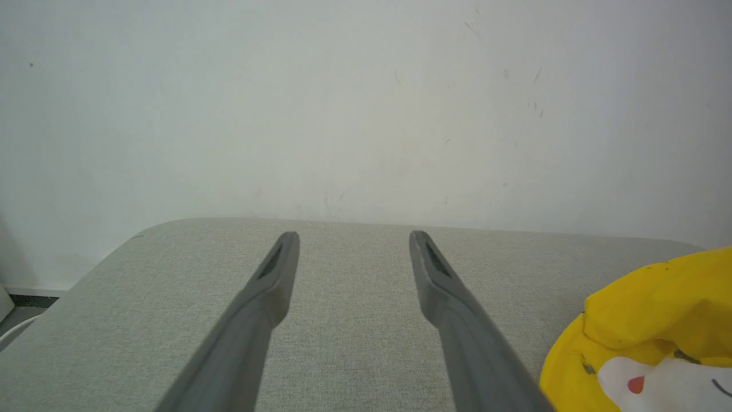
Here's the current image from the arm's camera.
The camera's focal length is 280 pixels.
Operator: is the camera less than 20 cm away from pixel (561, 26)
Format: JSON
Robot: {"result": false}
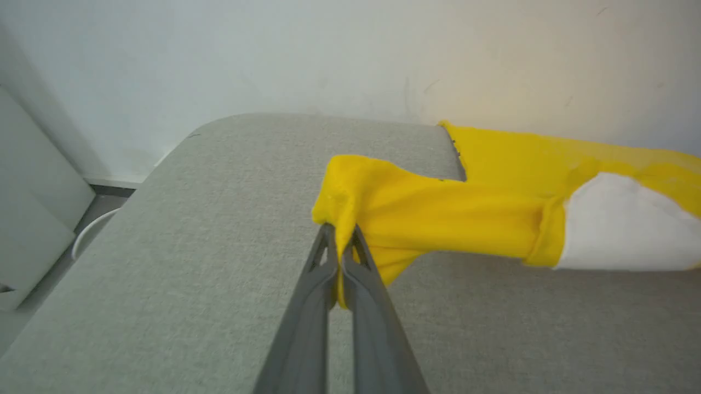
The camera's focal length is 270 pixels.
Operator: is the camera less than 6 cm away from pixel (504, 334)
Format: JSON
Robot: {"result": false}
